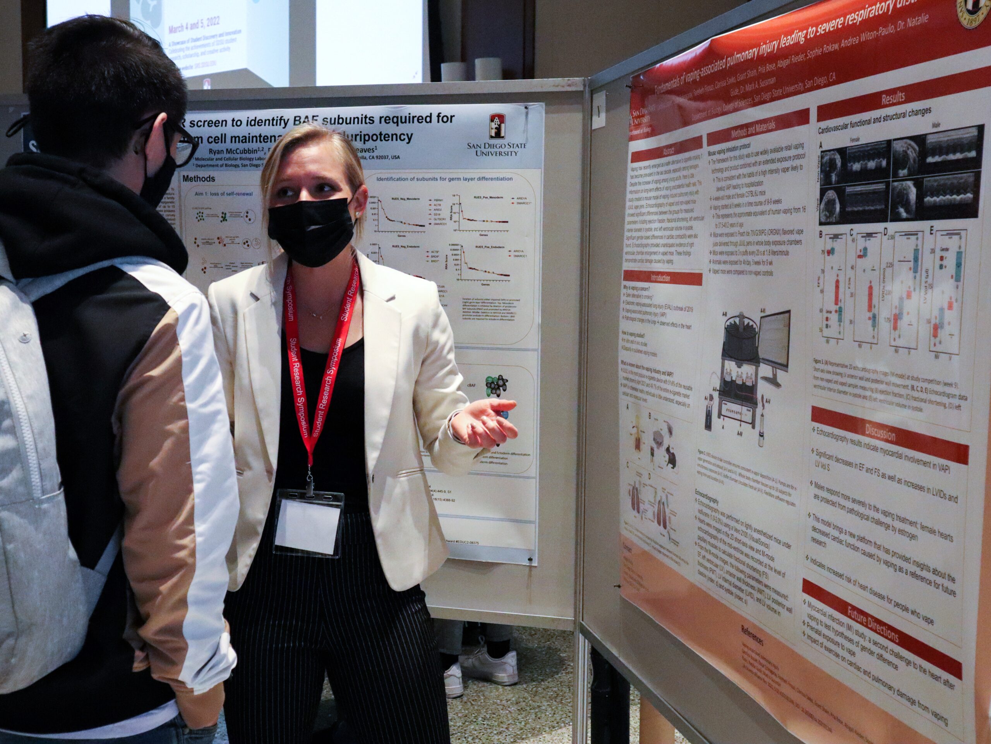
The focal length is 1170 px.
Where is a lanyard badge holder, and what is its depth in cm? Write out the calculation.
Position in the image: (308, 503)
Edges: (306, 555), (356, 261)
Span in the image = √((356 - 306)² + (555 - 261)²) = 298 px
Physical span ≈ 46.2 cm
Distance from the camera = focal length × physical span / span in the image = 1170 × 46.2 / 298 = 181.4 cm
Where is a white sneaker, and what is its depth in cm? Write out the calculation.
Position in the image: (491, 667)
Edges: (458, 660), (518, 672)
Span in the image = √((518 - 458)² + (672 - 660)²) = 61 px
Physical span ≈ 16.4 cm
Distance from the camera = focal length × physical span / span in the image = 1170 × 16.4 / 61 = 314.6 cm
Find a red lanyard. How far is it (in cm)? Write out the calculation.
Position in the image: (330, 360)
Edges: (306, 479), (356, 261)
Span in the image = √((356 - 306)² + (479 - 261)²) = 224 px
Physical span ≈ 35.7 cm
Distance from the camera = focal length × physical span / span in the image = 1170 × 35.7 / 224 = 186.5 cm
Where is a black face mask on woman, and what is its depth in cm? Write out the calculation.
Position in the image: (312, 230)
Edges: (269, 231), (354, 229)
Span in the image = √((354 - 269)² + (231 - 229)²) = 85 px
Physical span ≈ 13.8 cm
Distance from the camera = focal length × physical span / span in the image = 1170 × 13.8 / 85 = 190.0 cm
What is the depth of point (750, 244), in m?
1.57
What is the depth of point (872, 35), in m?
1.38
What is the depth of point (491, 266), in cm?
220.8
